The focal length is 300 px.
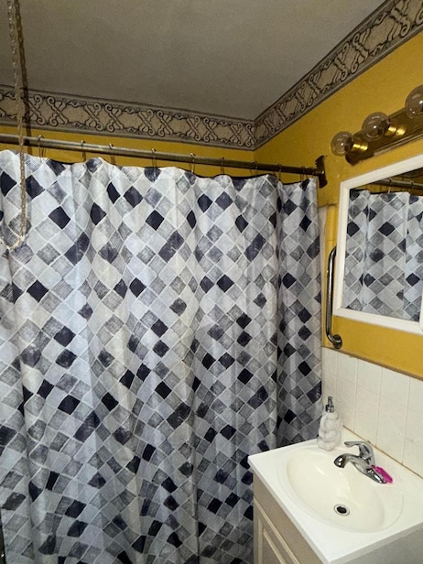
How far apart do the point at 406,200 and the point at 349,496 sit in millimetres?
1077

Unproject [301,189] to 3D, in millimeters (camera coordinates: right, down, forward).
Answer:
(403, -391, 1410)

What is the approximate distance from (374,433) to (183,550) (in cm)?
99

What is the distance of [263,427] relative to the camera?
138 centimetres

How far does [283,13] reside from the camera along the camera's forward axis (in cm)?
115

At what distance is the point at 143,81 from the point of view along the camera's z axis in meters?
1.54

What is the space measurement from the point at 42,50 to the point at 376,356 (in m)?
1.76

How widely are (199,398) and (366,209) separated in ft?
3.37

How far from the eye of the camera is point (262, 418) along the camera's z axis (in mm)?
1374

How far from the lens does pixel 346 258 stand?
4.08 feet

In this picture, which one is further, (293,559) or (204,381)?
(204,381)

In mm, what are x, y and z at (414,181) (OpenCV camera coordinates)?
(640, -304, 993)

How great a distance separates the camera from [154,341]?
47.1 inches

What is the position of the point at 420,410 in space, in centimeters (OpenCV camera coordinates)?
(71, 44, 96)

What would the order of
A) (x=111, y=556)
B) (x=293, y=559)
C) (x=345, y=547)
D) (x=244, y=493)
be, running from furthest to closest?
(x=244, y=493) > (x=111, y=556) > (x=293, y=559) > (x=345, y=547)

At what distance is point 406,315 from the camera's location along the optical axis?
97 centimetres

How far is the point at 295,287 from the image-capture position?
4.65 feet

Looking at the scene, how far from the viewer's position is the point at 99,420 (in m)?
1.13

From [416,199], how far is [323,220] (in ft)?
1.61

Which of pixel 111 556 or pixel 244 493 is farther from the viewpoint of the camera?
pixel 244 493

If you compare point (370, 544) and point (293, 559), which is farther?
point (293, 559)

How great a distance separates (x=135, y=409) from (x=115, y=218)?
0.75 metres

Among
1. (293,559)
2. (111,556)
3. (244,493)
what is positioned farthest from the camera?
(244,493)
